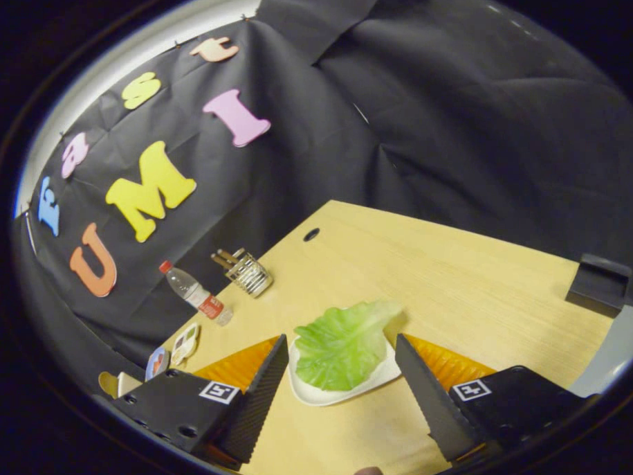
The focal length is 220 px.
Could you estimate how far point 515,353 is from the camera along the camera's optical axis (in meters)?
0.105

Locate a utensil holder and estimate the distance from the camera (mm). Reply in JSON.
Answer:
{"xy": [248, 273], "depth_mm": 495}

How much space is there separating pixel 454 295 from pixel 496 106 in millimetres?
533

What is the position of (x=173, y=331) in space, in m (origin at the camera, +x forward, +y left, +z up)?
(0.780, 0.686, -0.486)

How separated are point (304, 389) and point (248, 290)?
32.4 cm

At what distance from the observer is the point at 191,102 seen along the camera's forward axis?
0.627m

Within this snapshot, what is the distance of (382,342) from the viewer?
0.207m

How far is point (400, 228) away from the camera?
35.9cm

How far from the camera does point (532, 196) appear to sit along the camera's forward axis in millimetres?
385

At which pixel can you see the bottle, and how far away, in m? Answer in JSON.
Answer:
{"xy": [196, 293], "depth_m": 0.465}

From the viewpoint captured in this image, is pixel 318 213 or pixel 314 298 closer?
pixel 314 298

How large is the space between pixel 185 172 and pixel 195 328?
637 millimetres

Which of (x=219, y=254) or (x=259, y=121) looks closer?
(x=219, y=254)

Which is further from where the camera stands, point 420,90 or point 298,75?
point 298,75

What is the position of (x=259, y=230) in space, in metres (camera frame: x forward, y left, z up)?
(0.882, 0.230, 0.030)

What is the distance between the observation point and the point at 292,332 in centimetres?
32.1

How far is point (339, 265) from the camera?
38.9 cm

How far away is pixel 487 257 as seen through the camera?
203 mm

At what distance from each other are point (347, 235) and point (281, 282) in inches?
7.35

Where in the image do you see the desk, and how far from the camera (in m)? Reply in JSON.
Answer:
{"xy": [465, 283], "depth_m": 0.200}
